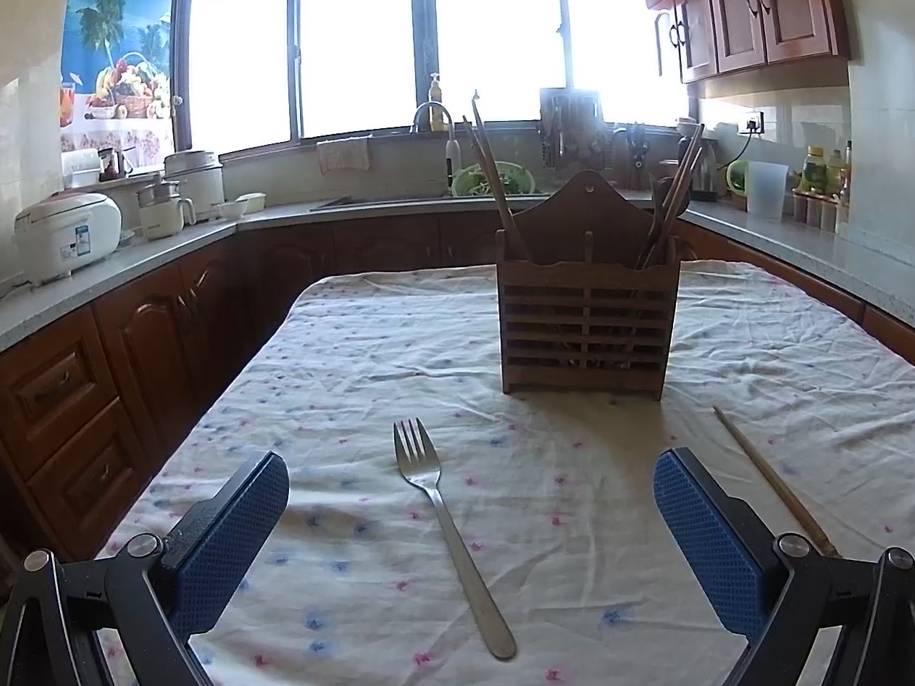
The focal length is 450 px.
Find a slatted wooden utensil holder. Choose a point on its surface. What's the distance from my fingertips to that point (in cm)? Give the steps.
Where the fingertips would meet: at (465, 440), depth ~ 13.1 cm
Slatted wooden utensil holder: at (587, 320), depth ~ 35.0 cm
Forward = object depth - fingertip depth = 35.0 - 13.1 = 21.9 cm
Right of the fingertips ~ 9.7 cm
Down from the fingertips ~ -3.7 cm
Distance = sqrt(forward**2 + right**2 + down**2) = sqrt(21.9**2 + 9.7**2 + (-3.7)**2) = 24.2 cm
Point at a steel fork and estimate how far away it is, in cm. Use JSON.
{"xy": [417, 457], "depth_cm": 30.4}
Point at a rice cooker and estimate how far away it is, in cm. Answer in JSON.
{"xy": [196, 169], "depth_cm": 149.2}
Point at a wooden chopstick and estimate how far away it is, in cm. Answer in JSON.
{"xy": [771, 477], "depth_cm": 24.3}
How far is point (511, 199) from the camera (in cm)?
136.1
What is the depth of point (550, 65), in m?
1.837
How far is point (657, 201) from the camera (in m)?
0.358
